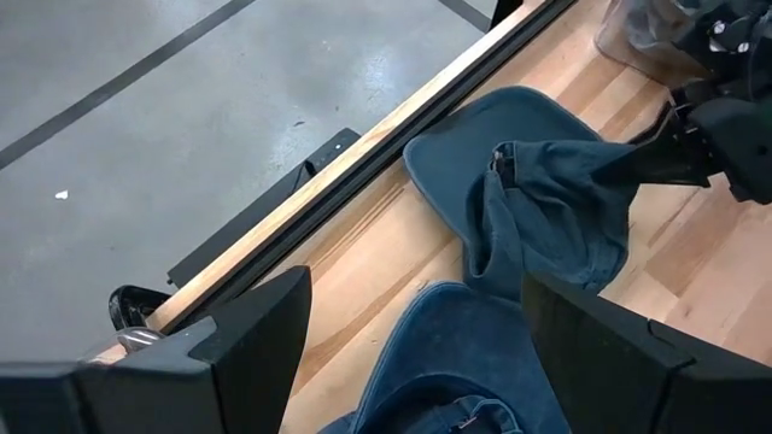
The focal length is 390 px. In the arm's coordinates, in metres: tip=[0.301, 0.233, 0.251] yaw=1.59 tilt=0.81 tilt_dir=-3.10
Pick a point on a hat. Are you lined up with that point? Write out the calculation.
Hat: pixel (502, 163)
Going straight down, the gripper lands at: (409, 367)
Error right in the picture ≈ 0.091 m
Error up in the picture ≈ 0.180 m
Picture right, in the arm's axes = (cos(yaw), sin(yaw)) = (cos(1.59), sin(1.59)) = (-0.019, 1.000)
Picture up, in the arm's axes = (-sin(yaw), cos(yaw)) = (-1.000, -0.019)
Move = error right × picture right + error up × picture up = 0.091 × (-0.019, 1.000) + 0.180 × (-1.000, -0.019) = (-0.182, 0.088) m
Goal = tip + move = (0.301, 0.233) + (-0.182, 0.088) = (0.119, 0.321) m
Length of the move = √((-0.182)² + 0.088²) = 0.202 m
Lined up (within 0.02 m)? 0.202 ≥ 0.02, so no
